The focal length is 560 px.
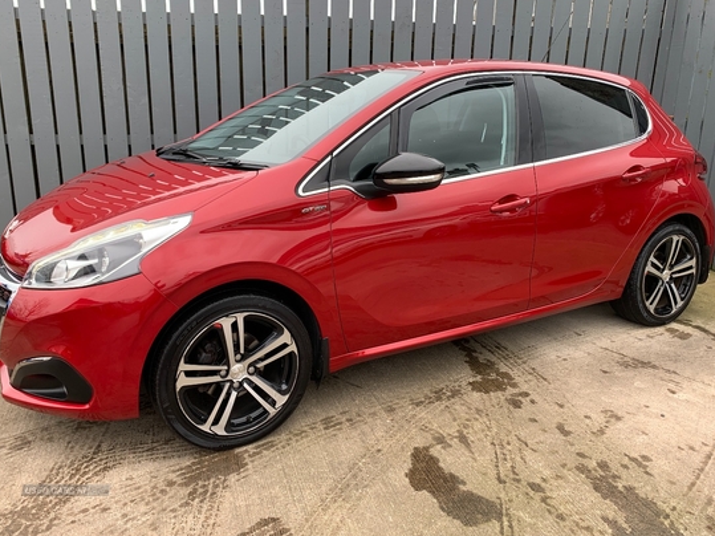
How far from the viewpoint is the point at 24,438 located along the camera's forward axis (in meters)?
2.50

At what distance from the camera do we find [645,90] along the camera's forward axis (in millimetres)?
3637

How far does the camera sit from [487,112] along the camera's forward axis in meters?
2.89

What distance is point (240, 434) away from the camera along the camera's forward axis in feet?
8.02

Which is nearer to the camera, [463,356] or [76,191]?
[76,191]

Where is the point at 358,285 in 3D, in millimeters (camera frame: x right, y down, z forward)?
(5, 80, 2524)

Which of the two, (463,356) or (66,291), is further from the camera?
(463,356)

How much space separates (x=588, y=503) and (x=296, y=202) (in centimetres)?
164

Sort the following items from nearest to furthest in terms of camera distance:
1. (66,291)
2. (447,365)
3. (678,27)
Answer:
(66,291) → (447,365) → (678,27)

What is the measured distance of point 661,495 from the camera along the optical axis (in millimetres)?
2247

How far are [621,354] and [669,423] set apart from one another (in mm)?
742

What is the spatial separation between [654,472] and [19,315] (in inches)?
102

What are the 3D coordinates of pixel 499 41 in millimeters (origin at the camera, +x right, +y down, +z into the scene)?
(1285, -2051, 5103)

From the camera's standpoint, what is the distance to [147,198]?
2313 millimetres

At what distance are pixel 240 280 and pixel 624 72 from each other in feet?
15.9

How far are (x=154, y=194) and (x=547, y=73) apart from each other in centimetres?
220

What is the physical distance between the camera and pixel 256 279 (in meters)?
2.29

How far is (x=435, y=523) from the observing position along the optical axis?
6.80 feet

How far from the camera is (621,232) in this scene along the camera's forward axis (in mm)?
3308

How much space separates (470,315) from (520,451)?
726 mm

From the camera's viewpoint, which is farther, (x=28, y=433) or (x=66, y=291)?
(x=28, y=433)

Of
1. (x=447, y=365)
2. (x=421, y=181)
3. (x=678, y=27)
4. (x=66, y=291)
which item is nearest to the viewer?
(x=66, y=291)

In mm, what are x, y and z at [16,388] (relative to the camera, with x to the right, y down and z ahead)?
(-1349, 475, 2199)
